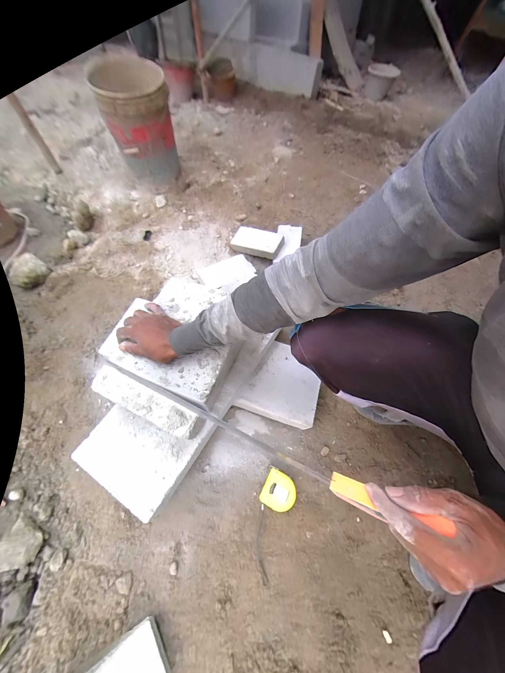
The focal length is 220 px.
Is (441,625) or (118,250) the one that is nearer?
(441,625)

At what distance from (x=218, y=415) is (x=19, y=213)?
1.568 m

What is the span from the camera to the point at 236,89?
5.882ft

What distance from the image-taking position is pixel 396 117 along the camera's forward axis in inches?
58.99

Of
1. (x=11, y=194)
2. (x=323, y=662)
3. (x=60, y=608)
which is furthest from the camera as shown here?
(x=11, y=194)

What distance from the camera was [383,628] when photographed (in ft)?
1.428

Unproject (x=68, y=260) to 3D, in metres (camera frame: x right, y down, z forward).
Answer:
(-0.811, -0.333, 0.979)

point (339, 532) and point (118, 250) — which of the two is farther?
point (118, 250)

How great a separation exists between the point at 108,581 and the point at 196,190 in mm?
1441

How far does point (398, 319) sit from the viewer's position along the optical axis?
0.334 metres

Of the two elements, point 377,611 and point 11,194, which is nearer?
point 377,611

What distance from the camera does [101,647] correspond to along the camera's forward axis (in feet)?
1.409

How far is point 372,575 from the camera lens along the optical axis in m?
0.464

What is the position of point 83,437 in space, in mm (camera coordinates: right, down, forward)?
(-460, 274, 606)

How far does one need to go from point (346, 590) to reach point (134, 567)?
44.9 centimetres

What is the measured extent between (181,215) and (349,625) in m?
1.412

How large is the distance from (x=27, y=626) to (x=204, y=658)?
381 millimetres

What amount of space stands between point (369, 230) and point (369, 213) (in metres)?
0.020

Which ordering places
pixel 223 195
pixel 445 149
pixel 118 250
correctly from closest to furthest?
pixel 445 149 < pixel 118 250 < pixel 223 195

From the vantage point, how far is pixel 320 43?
1699 mm

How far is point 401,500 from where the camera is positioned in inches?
9.52

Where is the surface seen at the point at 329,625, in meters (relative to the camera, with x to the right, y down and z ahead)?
(0.151, 0.566, 0.436)

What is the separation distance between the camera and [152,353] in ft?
1.279
